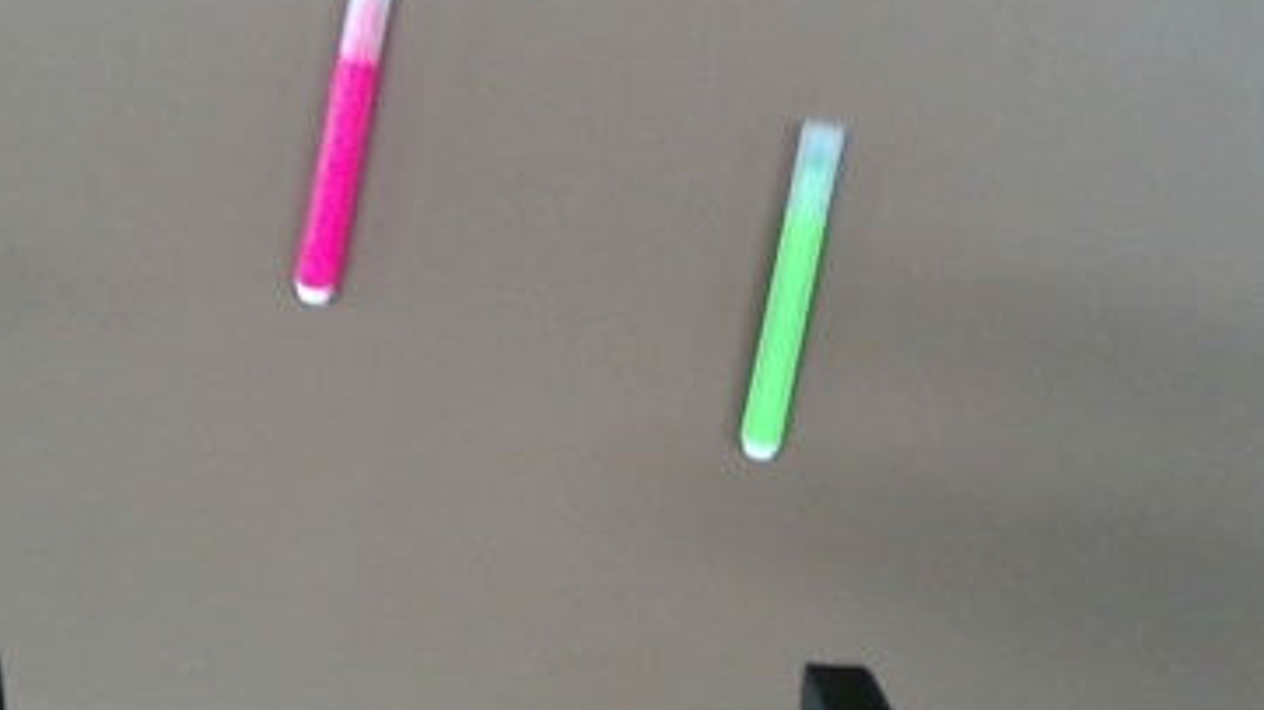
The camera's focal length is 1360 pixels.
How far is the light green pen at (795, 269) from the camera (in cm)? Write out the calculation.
Physical size ≈ 13.4 cm
Edge pixels: (757, 460), (824, 124)
Size in pixels = √((824 − 757)² + (460 − 124)²) = 343 px
Depth = focal length × physical size ÷ size in pixels = 1360 × 13.4 ÷ 343 = 53.1 cm
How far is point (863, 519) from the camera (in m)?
0.54
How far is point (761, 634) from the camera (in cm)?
55.3
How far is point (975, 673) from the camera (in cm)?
54.8
